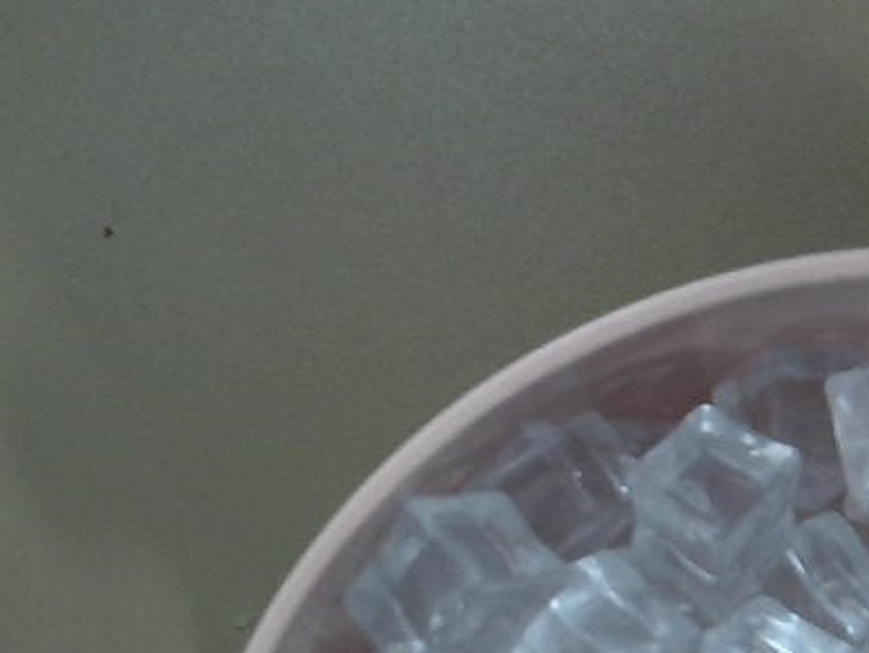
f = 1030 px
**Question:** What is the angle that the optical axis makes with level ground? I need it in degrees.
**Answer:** 81 deg

